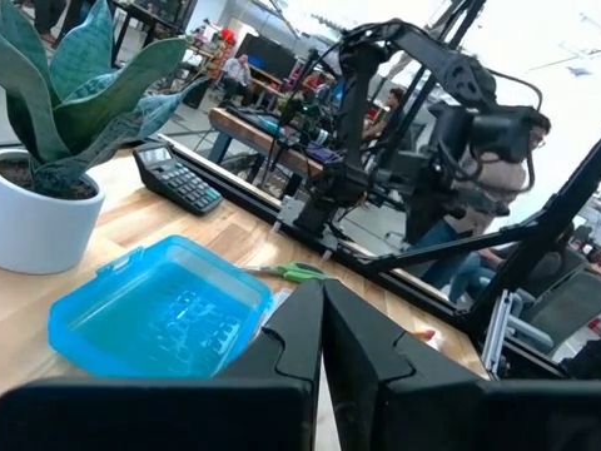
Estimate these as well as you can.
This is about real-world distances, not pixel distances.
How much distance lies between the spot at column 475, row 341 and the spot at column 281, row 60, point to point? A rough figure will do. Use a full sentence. The actual distance between the spot at column 475, row 341 and the spot at column 281, row 60 is close to 454 cm.
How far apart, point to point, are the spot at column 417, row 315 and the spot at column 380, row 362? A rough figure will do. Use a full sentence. Between the spot at column 417, row 315 and the spot at column 380, row 362, the distance is 71 cm.
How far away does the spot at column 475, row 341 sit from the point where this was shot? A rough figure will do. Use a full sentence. The spot at column 475, row 341 lies at roughly 76 cm from the camera.
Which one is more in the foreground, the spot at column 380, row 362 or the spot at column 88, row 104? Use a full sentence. The spot at column 380, row 362 and the spot at column 88, row 104 differ in depth, and the closer of them is the spot at column 380, row 362.
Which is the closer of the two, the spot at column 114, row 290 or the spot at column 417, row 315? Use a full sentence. Of the spot at column 417, row 315 and the spot at column 114, row 290, the one nearer the lens is the spot at column 114, row 290.
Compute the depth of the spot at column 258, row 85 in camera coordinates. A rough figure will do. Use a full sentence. From where the picture was taken, the spot at column 258, row 85 is about 485 cm away.
